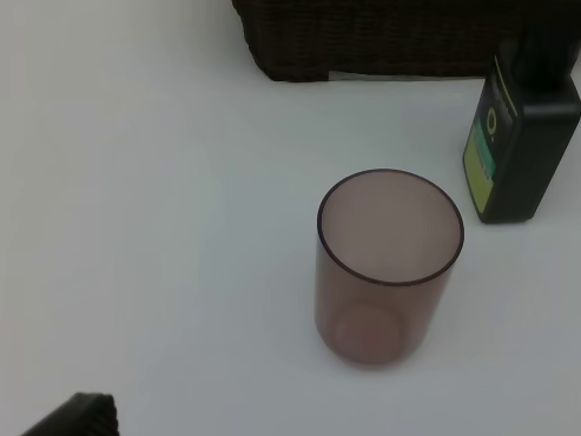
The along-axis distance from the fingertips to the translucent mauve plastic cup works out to 25.3 cm.
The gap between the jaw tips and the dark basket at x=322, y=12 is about 41.0 cm.
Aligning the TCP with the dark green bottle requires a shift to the right.
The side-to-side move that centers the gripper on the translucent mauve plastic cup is 3.0 cm right.
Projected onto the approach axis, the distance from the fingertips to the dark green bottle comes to 28.3 cm.
